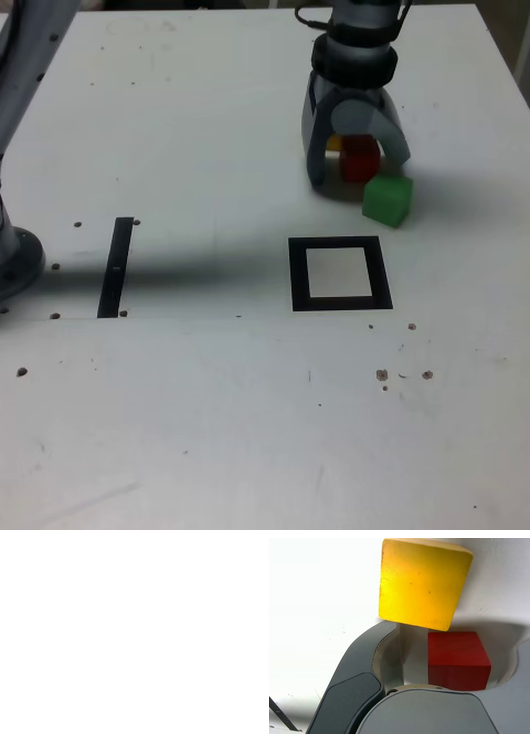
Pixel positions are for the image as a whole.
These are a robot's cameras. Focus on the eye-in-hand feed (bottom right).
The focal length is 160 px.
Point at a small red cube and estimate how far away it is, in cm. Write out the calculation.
Position in the image: (458, 659)
Edge pixels: (428, 661), (490, 661)
Span in the image = 490 - 428 = 62 px
Real span ~ 4.0 cm
Distance = focal length * real span / span in the image = 160 * 4.0 / 62 = 10.3 cm
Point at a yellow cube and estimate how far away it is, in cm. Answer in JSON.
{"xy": [421, 583], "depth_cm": 7.7}
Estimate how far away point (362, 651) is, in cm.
8.9
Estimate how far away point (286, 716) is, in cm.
28.1
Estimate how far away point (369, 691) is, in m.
0.067
